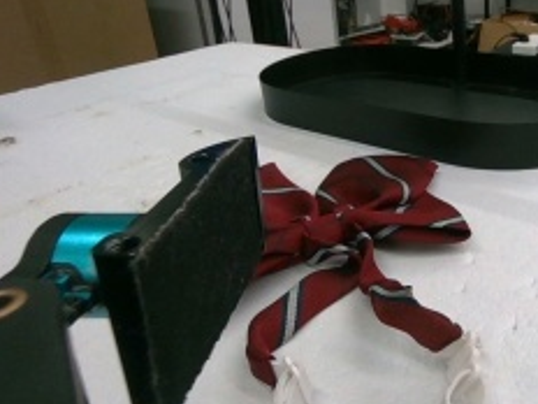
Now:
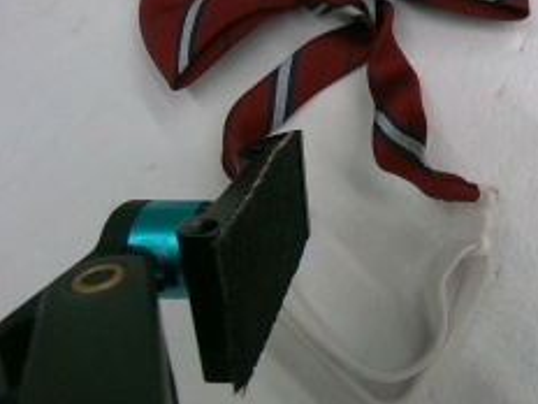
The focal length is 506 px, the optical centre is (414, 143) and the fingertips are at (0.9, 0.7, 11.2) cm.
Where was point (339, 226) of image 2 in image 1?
[350, 400]
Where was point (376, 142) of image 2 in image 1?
[375, 305]
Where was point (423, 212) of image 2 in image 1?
[422, 376]
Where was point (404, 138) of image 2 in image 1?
[396, 292]
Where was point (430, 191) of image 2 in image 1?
[423, 339]
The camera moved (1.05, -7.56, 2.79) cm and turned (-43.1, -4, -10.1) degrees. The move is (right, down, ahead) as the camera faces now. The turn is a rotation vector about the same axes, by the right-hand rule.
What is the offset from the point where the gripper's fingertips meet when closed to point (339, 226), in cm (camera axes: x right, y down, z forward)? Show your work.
Match in image 1: (350, 400)
Lens distortion: small
With the camera's turn undone = (350, 400) rotated by (43.1, 4, 10.1) degrees = (383, -13)
Shift in y = -13 − 226 = -239 px
Pixels from centre = -13 − 143 = -156 px
Depth = (focal length × move down − pixels from centre × move ahead) / shift = (506 × (-7.56) − (-156) × 2.79) / (-239) = (-3825.36 − (-435.24)) / (-239) = -3390.12 / (-239) = 14.2 cm
Right of the camera = (x − centre x) × depth / focal length = (339 − 414) × 14.2 / 506 = -2.1 cm
Down from the camera = (y − centre y) × depth / focal length = (226 − 143) × 14.2 / 506 = 2.3 cm
From the fingertips = (right, down, depth) − fingertips = (-2.1, 2.3, 14.2) − (0.9, 0.7, 11.2) = (-3.0, 1.6, 3.0) cm
Is that point where the fingertips would close? no
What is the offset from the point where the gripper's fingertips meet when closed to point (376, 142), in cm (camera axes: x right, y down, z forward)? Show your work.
Match in image 1: (375, 305)
Lens distortion: small
With the camera's turn undone = (375, 305) rotated by (43.1, 4, 10.1) degrees = (418, -102)
Shift in y = -102 − 142 = -244 px
Pixels from centre = -102 − 143 = -245 px
Depth = (focal length × move down − pixels from centre × move ahead) / shift = (506 × (-7.56) − (-245) × 2.79) / (-244) = (-3825.36 − (-683.55)) / (-244) = -3141.81 / (-244) = 12.9 cm
Right of the camera = (x − centre x) × depth / focal length = (376 − 414) × 12.9 / 506 = -1.0 cm
Down from the camera = (y − centre y) × depth / focal length = (142 − 143) × 12.9 / 506 = 0.0 cm
From the fingertips = (right, down, depth) − fingertips = (-1.0, 0.0, 12.9) − (0.9, 0.7, 11.2) = (-1.9, -0.7, 1.7) cm
Is that point where the fingertips would close? no
